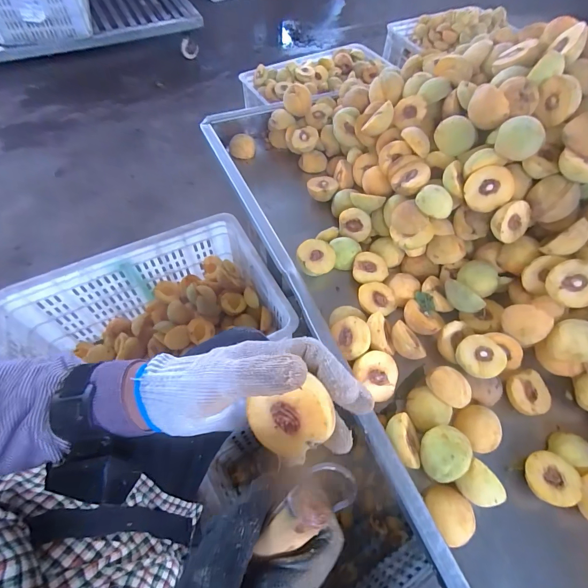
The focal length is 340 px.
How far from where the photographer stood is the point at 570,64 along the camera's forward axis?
1.621 ft

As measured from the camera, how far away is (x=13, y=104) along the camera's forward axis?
150.3 cm

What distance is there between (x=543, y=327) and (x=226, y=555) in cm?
45.2

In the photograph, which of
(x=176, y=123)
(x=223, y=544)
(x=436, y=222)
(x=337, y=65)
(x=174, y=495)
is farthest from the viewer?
(x=176, y=123)

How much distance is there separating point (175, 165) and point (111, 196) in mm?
251

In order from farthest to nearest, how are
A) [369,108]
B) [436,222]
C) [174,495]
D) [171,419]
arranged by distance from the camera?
[369,108]
[436,222]
[174,495]
[171,419]

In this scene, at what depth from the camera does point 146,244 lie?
76.6 centimetres

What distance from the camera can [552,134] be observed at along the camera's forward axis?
1.578 feet

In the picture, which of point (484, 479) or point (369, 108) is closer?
point (484, 479)

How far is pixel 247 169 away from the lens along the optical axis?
0.727 metres

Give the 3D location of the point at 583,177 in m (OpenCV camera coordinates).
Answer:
(0.372, -0.149, 0.436)

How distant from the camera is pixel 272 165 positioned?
736 mm

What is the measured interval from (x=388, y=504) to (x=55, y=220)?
1322 millimetres

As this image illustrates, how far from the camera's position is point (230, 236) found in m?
0.846

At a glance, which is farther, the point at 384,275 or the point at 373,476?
the point at 373,476

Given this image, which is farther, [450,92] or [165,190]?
[165,190]

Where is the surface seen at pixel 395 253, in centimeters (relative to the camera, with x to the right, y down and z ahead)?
(17.0, -6.6, 57.2)

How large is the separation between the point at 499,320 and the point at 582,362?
10.7 cm

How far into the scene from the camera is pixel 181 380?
0.221 metres

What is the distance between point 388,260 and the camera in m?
0.575

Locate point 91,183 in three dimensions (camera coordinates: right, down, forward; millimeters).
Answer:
(-721, -390, 1266)

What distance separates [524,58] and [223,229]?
2.071 ft

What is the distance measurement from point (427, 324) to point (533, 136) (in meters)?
0.280
